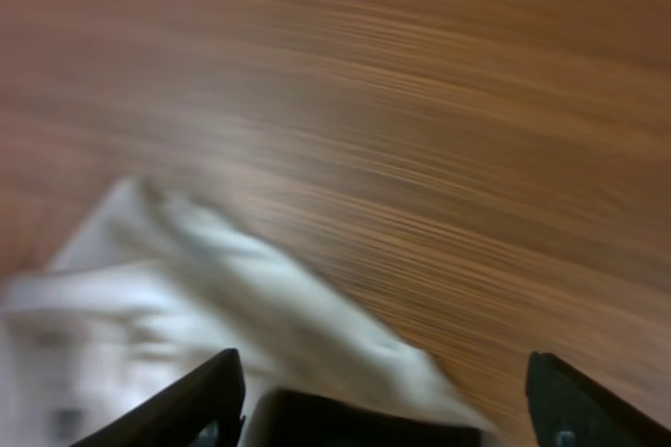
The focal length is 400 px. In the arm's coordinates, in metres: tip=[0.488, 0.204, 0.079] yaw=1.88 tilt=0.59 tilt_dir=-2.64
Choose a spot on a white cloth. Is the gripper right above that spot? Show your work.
White cloth: pixel (164, 289)
Going straight down, the gripper lands at: (418, 329)
Offset right in the image ~ -0.127 m
Offset up in the image ~ 0.015 m
Image right, in the arm's axes = (cos(yaw), sin(yaw)) = (cos(1.88), sin(1.88)) = (-0.304, 0.953)
Image up, in the arm's axes = (-sin(yaw), cos(yaw)) = (-0.953, -0.304)
Move = offset right * image right + offset up * image up = -0.127 * (-0.304, 0.953) + 0.015 * (-0.953, -0.304) = (0.024, -0.126) m
Goal = tip + move = (0.488, 0.204) + (0.024, -0.126) = (0.512, 0.078) m
Distance to move = sqrt(0.024**2 + (-0.126)**2) = 0.128 m
Lined up (within 0.02 m)? 0.128 >= 0.02, so no
